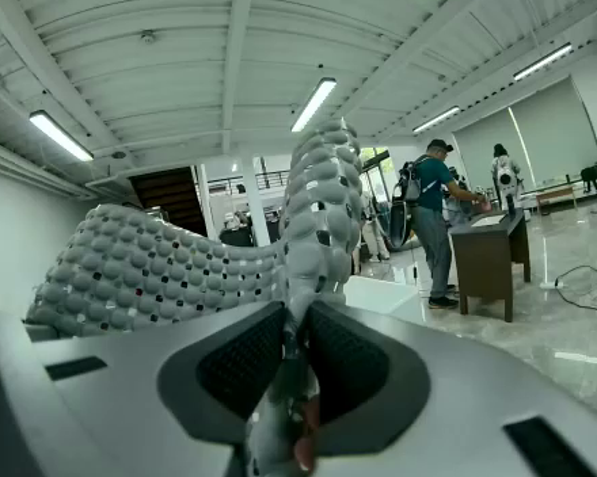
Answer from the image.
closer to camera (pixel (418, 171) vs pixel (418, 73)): Pixel (418, 171).
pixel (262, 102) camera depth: 2.4 meters.
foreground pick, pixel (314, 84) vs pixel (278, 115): Pixel (314, 84).
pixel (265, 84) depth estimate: 2.0 meters.
